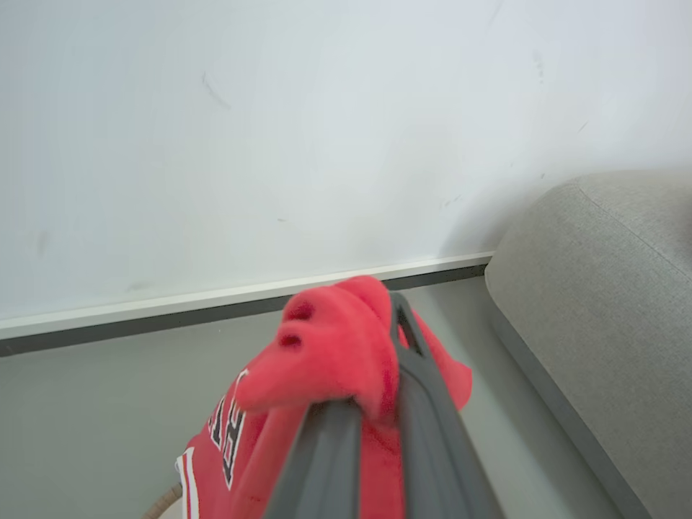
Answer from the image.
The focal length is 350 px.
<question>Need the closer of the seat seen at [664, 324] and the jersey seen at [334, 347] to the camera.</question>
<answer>The jersey.</answer>
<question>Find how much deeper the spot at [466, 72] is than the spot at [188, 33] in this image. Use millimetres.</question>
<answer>112 mm.</answer>
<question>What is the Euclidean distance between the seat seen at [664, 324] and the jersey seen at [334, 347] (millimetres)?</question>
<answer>451 mm.</answer>
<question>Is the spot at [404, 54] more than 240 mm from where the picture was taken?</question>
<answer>Yes.</answer>
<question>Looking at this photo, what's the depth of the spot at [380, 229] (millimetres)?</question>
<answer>591 mm.</answer>
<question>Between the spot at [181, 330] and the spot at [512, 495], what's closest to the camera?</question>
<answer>The spot at [512, 495].</answer>
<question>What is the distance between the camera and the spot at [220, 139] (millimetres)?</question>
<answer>410 mm.</answer>
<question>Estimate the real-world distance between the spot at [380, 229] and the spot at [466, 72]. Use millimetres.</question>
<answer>257 mm.</answer>
